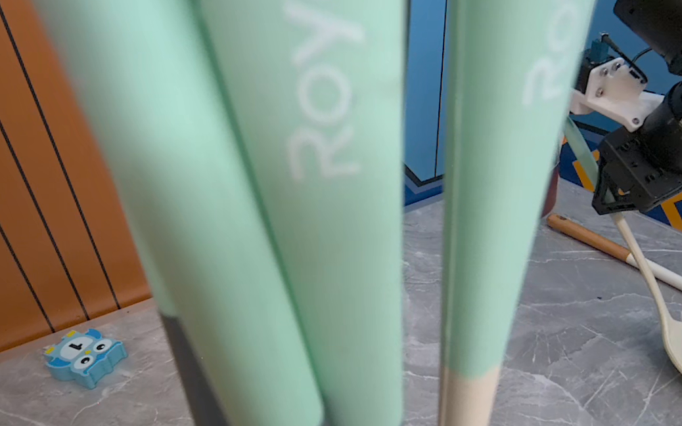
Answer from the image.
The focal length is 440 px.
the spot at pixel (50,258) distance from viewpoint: 0.518 m.
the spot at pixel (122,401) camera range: 0.424 m.
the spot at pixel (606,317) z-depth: 0.478 m.
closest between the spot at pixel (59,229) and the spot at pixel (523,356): The spot at pixel (523,356).
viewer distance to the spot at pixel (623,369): 0.415 m.
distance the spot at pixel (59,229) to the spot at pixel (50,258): 0.035 m.
